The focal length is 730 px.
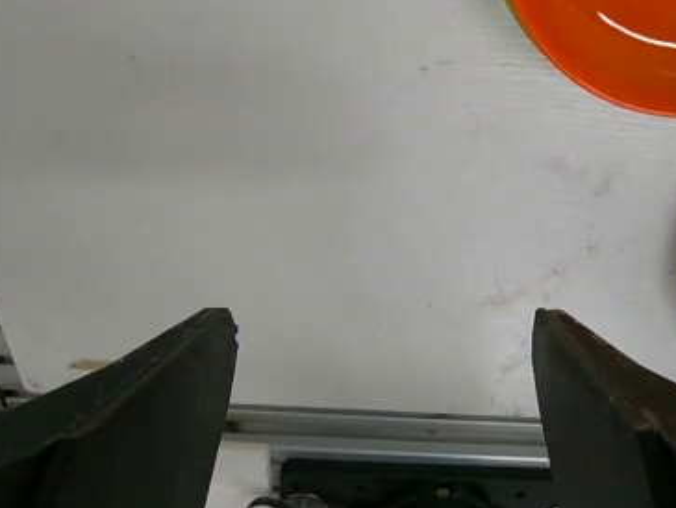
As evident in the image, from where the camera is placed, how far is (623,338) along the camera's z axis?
360 millimetres

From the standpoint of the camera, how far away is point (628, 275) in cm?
33.3

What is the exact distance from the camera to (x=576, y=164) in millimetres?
295

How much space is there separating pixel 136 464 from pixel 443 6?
20.6 cm

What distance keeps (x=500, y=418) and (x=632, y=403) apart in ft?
1.093

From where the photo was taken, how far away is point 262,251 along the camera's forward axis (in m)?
0.339

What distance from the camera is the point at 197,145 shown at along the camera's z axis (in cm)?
30.4

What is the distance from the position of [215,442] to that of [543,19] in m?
0.169

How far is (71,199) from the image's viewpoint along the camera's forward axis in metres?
0.327

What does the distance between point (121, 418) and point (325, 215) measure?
0.230 metres

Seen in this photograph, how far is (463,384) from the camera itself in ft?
1.281

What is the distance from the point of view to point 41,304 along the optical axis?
0.371 metres

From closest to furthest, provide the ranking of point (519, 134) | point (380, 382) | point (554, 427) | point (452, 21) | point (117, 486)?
point (117, 486) < point (554, 427) < point (452, 21) < point (519, 134) < point (380, 382)

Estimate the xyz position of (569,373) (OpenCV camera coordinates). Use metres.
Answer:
(0.036, 0.019, 0.110)

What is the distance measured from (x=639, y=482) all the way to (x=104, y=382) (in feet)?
0.236

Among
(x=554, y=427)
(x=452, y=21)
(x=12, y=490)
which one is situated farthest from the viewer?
(x=452, y=21)

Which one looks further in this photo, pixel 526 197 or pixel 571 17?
pixel 526 197

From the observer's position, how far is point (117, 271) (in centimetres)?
35.3

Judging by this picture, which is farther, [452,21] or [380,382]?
[380,382]

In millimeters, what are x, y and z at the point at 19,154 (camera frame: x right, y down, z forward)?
(-132, -41, 313)

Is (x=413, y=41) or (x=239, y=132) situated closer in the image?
(x=413, y=41)

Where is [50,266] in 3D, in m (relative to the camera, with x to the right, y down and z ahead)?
(-0.134, 0.006, 0.354)

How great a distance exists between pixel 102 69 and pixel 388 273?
0.150 meters
